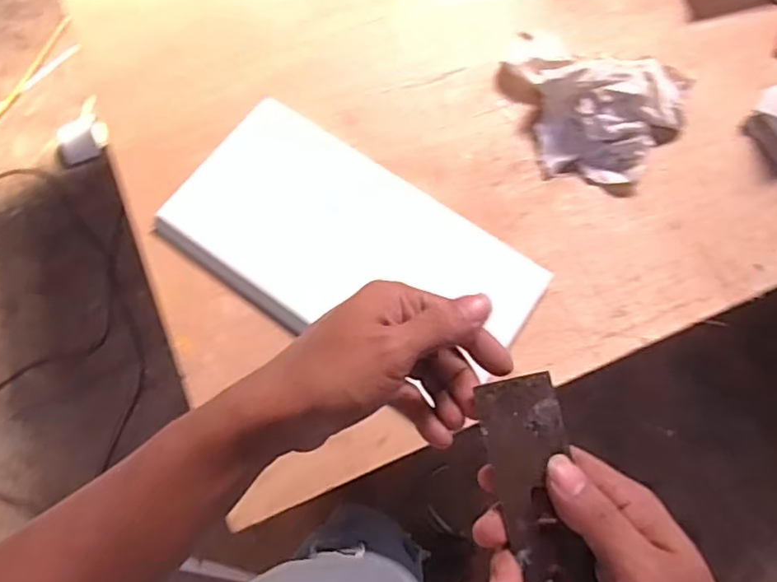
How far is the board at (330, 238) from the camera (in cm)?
66.1
